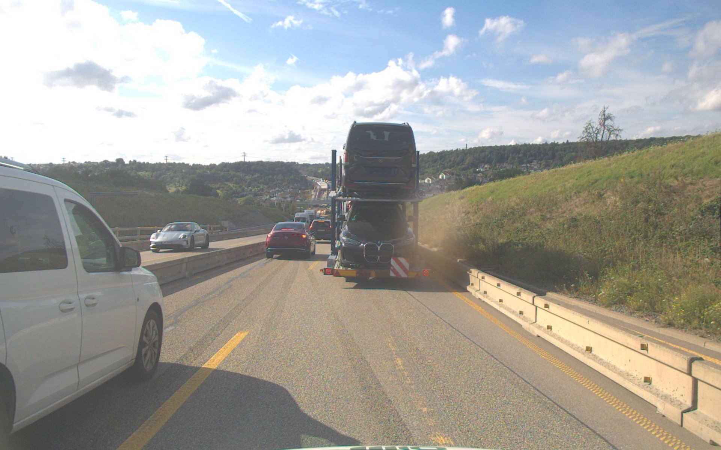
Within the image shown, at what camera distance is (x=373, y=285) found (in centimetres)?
1465

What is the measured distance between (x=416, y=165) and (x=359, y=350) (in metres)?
8.05

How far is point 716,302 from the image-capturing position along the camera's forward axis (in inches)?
329

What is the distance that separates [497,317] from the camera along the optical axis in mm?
9940

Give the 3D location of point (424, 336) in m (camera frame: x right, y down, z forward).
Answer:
(0.79, 1.49, 8.27)

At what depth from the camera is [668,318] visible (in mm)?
8763

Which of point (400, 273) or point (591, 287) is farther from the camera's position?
point (400, 273)

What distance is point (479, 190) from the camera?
7650 cm

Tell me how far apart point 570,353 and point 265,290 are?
25.9 ft

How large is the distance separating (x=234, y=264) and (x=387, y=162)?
353 inches

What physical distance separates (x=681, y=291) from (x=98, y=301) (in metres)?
8.54

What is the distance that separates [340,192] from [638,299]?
8.17 meters

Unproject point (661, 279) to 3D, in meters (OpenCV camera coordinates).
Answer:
(4.97, 0.94, 10.21)

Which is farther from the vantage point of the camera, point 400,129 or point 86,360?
point 400,129

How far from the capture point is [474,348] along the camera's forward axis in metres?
7.41

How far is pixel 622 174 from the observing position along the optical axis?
36.1m

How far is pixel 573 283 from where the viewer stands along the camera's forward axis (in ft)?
43.6

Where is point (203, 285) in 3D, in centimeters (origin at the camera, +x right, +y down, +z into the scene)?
(-386, 144, 1434)

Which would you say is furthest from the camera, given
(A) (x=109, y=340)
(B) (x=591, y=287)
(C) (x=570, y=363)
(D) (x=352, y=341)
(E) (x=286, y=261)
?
(E) (x=286, y=261)

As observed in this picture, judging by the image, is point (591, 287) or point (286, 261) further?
point (286, 261)

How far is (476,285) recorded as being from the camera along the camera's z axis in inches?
522

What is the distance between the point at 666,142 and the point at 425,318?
113ft

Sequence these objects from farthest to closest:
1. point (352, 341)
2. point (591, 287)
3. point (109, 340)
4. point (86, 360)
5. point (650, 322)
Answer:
point (591, 287) → point (650, 322) → point (352, 341) → point (109, 340) → point (86, 360)
